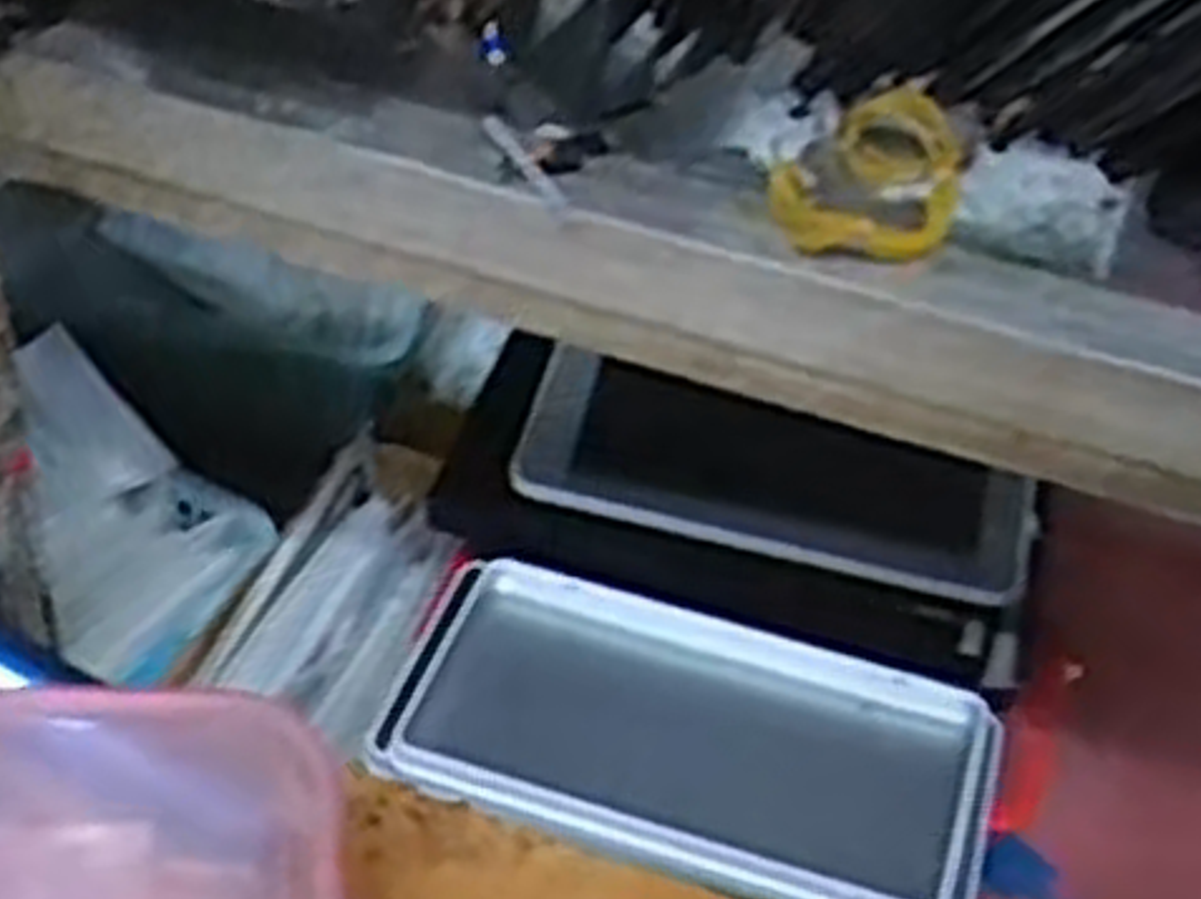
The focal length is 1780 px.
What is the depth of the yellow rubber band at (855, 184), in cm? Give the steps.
Opposite edges: (767, 173), (965, 173)
Actual size ≈ 4.5 cm
Size in the image = 965 - 767 = 198 px
Distance = focal length × actual size / size in the image = 1780 × 4.5 / 198 = 40.5 cm
